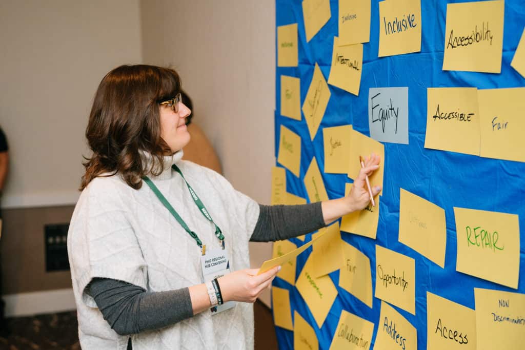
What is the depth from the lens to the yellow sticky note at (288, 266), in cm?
192.4
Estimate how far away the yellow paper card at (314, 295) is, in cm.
169.1
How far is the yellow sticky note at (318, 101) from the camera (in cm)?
163.6
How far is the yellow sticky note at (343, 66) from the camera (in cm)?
145.6
